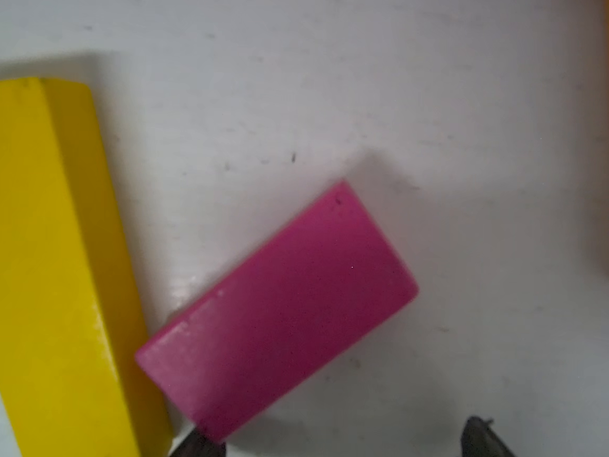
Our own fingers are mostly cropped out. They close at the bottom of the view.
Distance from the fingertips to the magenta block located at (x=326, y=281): 5 cm.
